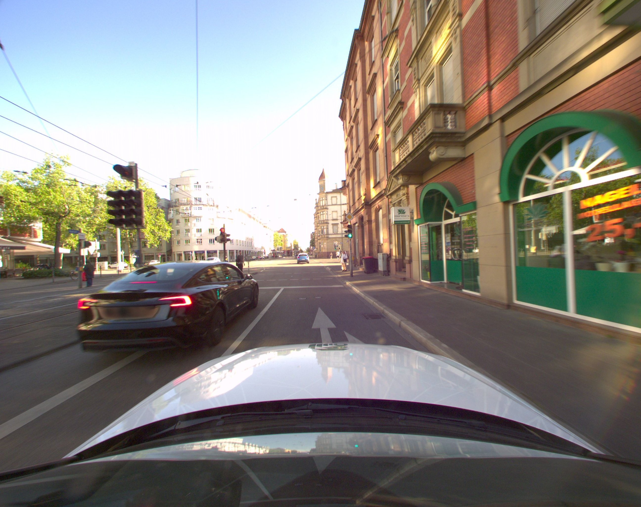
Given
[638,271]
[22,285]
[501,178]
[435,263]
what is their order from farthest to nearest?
[22,285]
[435,263]
[501,178]
[638,271]

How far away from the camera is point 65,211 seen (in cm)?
2464

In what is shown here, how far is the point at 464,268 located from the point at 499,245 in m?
1.66

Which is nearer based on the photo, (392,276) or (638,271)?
(638,271)

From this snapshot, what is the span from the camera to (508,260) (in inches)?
215

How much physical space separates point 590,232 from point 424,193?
190 inches

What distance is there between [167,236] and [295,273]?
185ft

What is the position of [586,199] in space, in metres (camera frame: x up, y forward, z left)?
(0.86, 3.96, -4.32)

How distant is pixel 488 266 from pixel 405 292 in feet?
9.45

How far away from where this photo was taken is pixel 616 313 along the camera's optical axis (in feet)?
11.9

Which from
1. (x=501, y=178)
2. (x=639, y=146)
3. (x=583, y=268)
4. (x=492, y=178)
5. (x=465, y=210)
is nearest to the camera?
(x=639, y=146)

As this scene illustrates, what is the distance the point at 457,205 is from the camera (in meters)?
6.88

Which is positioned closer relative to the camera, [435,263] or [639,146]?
[639,146]

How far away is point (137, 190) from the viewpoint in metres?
7.44

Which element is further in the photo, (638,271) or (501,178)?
(501,178)

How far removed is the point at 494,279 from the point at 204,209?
70.1 m

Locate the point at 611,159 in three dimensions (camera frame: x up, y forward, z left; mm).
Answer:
(1298, 3414, -4080)

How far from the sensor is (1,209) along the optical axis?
75.2 feet

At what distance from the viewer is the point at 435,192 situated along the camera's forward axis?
8274 millimetres

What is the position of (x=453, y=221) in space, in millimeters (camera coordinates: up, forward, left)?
(1058, 8317, -4474)

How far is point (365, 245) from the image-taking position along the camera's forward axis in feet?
58.4

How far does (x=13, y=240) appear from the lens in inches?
952

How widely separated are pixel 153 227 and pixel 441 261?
68.5m
